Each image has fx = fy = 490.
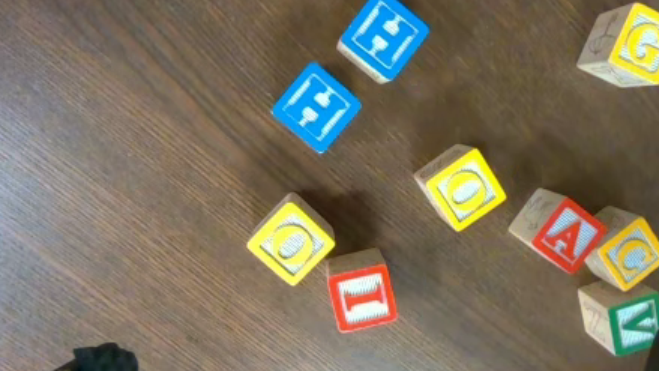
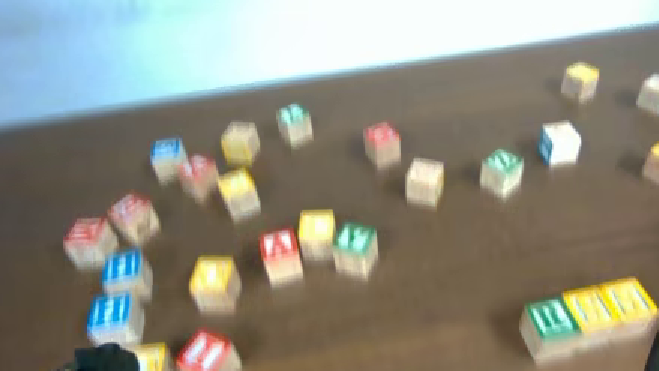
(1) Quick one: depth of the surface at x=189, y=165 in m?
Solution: Close to 0.520 metres.
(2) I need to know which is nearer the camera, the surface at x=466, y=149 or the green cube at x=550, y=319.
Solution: The green cube at x=550, y=319 is closer to the camera.
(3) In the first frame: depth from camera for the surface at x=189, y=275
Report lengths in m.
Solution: Approximately 0.264 metres.
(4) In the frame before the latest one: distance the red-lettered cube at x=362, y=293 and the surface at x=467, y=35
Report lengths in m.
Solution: About 0.143 metres apart.
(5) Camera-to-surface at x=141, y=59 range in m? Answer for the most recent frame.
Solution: Maybe 0.651 metres.
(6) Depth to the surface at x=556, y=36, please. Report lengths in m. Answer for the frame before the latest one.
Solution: Around 0.250 metres.
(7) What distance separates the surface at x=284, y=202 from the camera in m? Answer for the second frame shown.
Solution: Depth: 0.508 metres.
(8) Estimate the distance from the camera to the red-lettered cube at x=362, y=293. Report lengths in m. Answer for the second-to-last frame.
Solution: The red-lettered cube at x=362, y=293 sits about 0.236 metres away.
